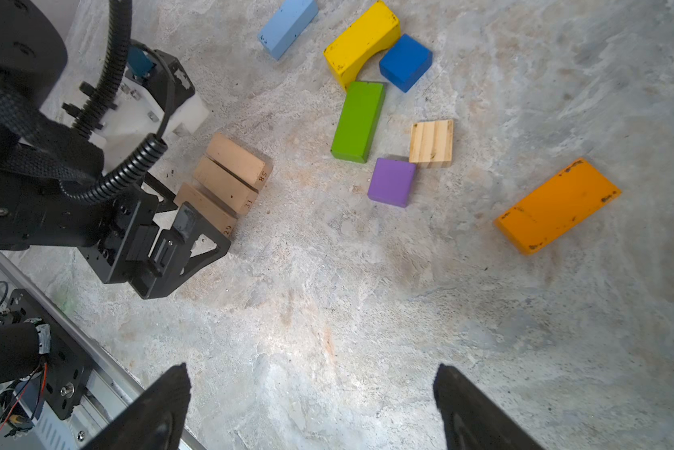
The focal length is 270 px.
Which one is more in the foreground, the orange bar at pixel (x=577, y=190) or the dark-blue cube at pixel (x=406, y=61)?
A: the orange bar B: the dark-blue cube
A
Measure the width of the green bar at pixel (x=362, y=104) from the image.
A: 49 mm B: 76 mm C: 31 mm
C
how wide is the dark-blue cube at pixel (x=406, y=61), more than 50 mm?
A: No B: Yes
A
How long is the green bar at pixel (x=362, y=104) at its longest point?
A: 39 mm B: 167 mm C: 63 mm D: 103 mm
C
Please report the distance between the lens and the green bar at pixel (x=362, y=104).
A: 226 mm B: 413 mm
A
